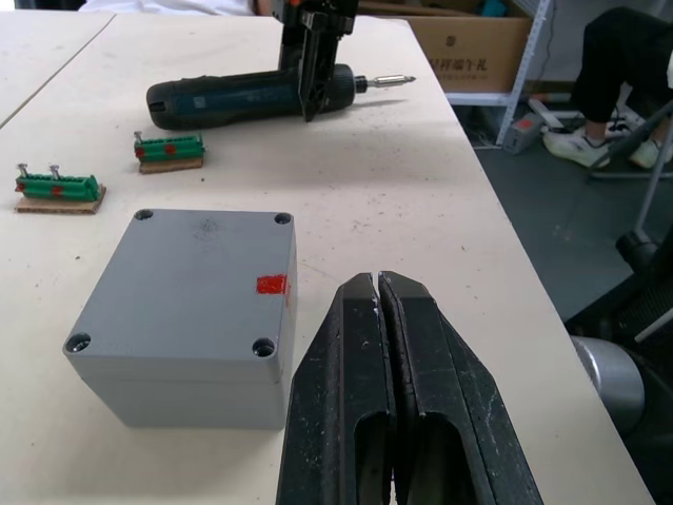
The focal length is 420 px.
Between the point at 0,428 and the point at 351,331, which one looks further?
the point at 0,428

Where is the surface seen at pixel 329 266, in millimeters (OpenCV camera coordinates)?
(-4, 8, 235)

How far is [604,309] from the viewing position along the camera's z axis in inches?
21.88

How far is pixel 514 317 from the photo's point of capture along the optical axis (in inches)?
8.55

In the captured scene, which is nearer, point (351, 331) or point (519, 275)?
point (351, 331)

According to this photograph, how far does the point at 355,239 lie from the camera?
0.829 ft

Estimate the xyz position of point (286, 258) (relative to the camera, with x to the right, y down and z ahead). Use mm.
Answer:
(-19, 2, 163)

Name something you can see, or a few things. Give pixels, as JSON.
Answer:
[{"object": "small gap away", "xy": [378, 288]}]

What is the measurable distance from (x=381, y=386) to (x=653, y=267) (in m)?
0.547

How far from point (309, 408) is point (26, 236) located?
25.7 cm

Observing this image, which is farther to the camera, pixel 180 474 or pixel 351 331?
pixel 180 474

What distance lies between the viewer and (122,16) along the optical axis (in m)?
0.534

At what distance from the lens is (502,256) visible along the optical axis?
9.81 inches

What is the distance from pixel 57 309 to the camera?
0.207 meters

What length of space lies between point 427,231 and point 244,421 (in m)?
0.158

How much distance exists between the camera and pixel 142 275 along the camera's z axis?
0.153 metres

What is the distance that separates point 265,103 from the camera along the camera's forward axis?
13.07 inches

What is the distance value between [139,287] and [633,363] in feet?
1.125
